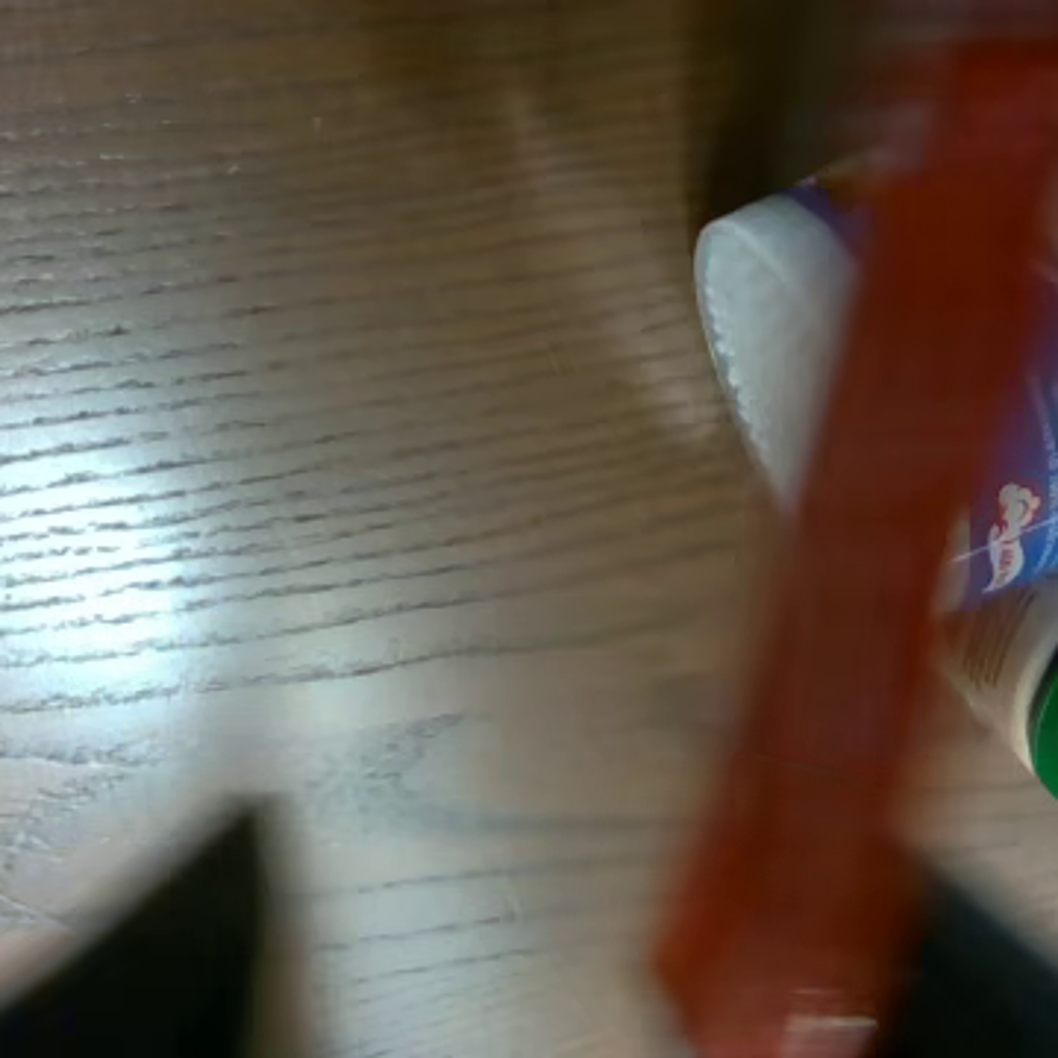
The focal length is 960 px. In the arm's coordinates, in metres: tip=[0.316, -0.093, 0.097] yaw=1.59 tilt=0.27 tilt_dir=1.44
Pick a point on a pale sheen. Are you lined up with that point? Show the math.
Pale sheen: at (166, 504)
Going straight down, the gripper lands at: (395, 458)
Offset right in the picture: about -0.044 m
Offset up in the picture: about -0.005 m
Picture right, in the arm's axes = (cos(yaw), sin(yaw)) = (cos(1.59), sin(1.59)) = (-0.019, 1.000)
Picture up, in the arm's axes = (-sin(yaw), cos(yaw)) = (-1.000, -0.019)
Move = offset right * picture right + offset up * picture up = -0.044 * (-0.019, 1.000) + (-0.005) * (-1.000, -0.019) = (0.006, -0.044) m
Target = tip + move = (0.316, -0.093) + (0.006, -0.044) = (0.322, -0.137) m
Distance to move = sqrt(0.006^2 + (-0.044)^2) = 0.044 m
Lined up (within 0.02 m)? 0.044 >= 0.02, so no
